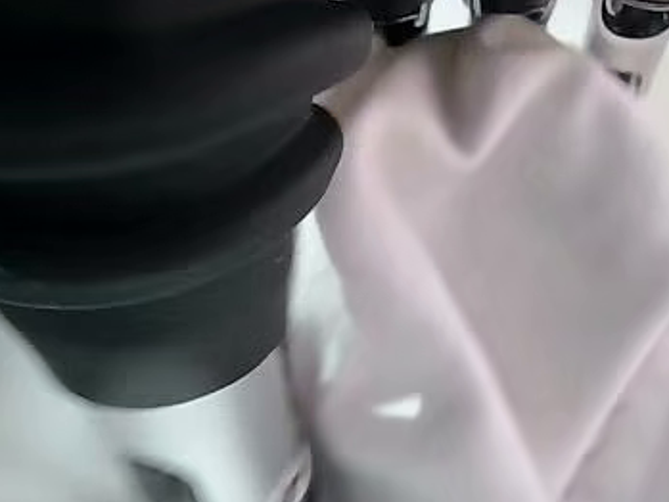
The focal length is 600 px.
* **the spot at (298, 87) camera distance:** 2.3 inches.
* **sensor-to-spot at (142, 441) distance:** 3.3 inches.
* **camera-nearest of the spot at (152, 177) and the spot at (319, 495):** The spot at (152, 177).
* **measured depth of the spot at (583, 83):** 4.2 inches.
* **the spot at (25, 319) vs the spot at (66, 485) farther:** The spot at (66, 485).
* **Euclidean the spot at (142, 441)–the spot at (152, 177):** 1.7 inches.
